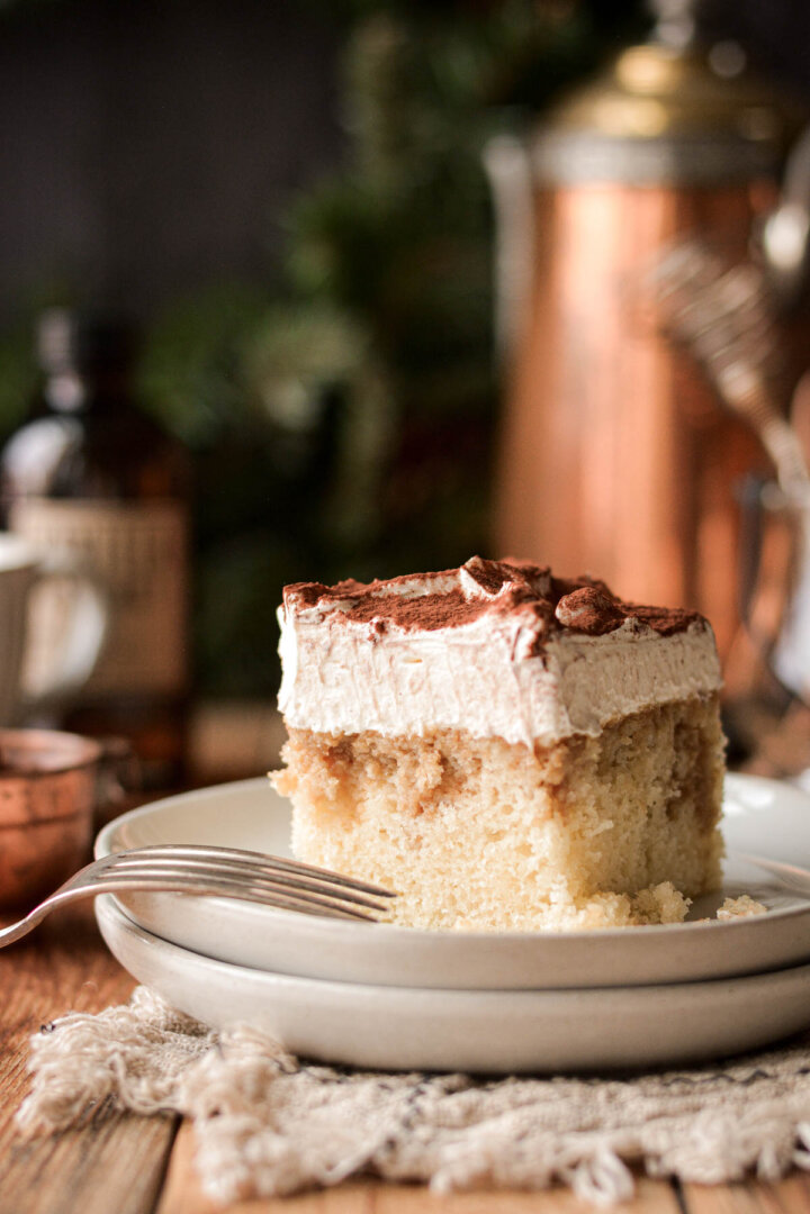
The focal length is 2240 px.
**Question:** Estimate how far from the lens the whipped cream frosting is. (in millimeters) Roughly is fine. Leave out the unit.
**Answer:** 400

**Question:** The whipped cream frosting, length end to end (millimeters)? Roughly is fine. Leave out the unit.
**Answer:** 80

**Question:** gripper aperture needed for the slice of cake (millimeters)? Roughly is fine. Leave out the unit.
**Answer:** 67

